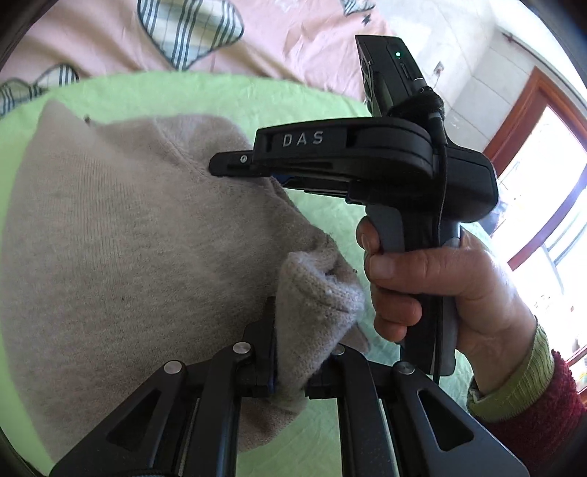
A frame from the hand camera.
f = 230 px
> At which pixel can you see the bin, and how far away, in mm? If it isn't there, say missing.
missing
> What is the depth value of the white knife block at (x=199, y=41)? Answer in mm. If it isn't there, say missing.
missing
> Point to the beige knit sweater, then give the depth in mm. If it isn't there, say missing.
(x=121, y=235), 113 mm
